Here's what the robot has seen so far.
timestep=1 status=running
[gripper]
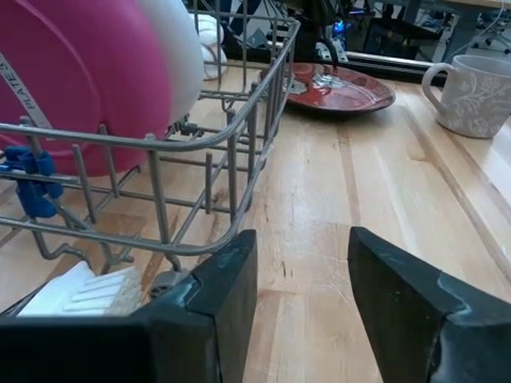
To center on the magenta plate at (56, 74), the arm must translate left.
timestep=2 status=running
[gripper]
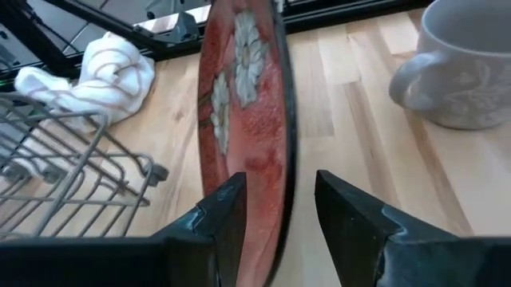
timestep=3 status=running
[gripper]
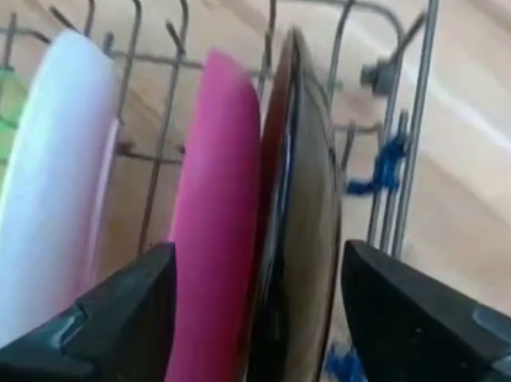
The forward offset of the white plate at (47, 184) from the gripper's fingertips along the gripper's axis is 2.1 inches.
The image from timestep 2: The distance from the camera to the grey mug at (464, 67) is 8.1 inches.
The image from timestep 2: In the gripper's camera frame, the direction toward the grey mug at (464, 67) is up.
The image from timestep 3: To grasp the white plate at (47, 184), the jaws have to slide left.
